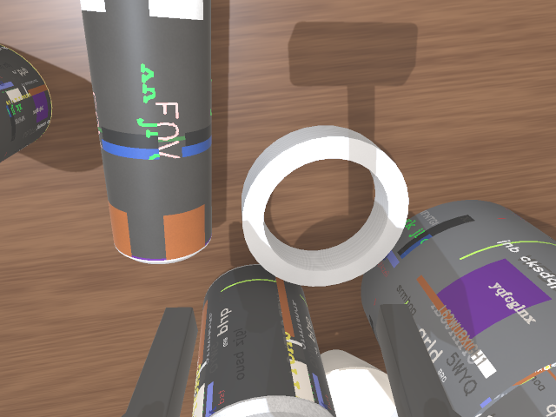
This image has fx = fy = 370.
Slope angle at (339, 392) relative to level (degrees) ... 55
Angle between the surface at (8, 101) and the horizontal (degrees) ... 90
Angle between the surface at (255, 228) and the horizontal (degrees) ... 0
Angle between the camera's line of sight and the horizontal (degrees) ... 62
